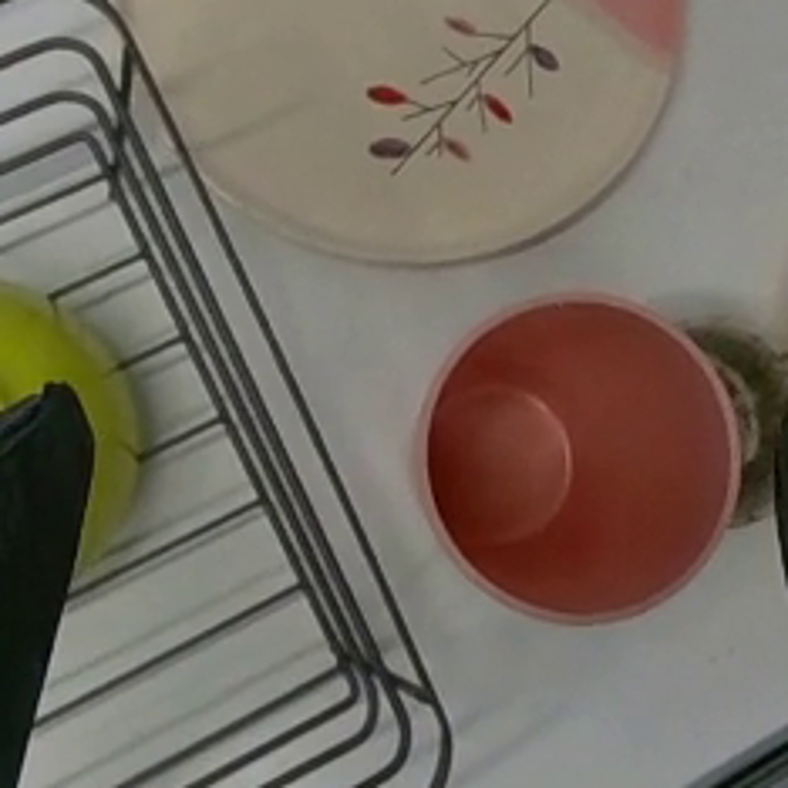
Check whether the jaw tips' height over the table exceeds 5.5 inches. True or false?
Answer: True.
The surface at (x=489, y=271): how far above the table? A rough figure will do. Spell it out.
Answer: Zero inches.
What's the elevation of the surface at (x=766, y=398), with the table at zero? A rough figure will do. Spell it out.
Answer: One inch.
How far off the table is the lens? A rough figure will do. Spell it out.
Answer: Eighteen inches.
